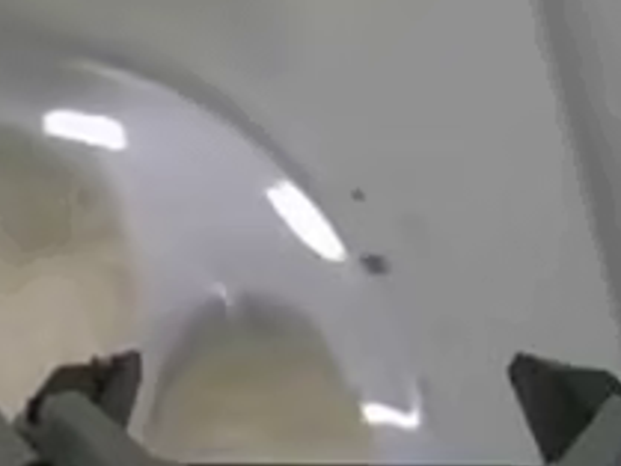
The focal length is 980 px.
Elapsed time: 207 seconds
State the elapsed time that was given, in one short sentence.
The elapsed time is 207 seconds.

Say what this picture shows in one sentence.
It shows a blurry close-up of a shiny, pale, rounded object on a light grey surface, seen between the dark fingers of a gripper.

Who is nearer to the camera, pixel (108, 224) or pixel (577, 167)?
pixel (108, 224)

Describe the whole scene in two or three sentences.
A glossy, pale, curved object with bright reflections fills the left and lower middle of a blurry close-up, with beige areas showing within it. To its right is a plain light grey surface with a couple of small dark marks. Dark gripper fingers poke in at the two bottom corners.

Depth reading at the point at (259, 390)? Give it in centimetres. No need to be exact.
35 cm

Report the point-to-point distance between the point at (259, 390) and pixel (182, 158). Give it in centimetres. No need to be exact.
9 cm

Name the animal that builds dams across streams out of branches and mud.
The beaver

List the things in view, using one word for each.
Object, surface, marks, reflections, gripper

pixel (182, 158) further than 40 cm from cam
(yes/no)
no

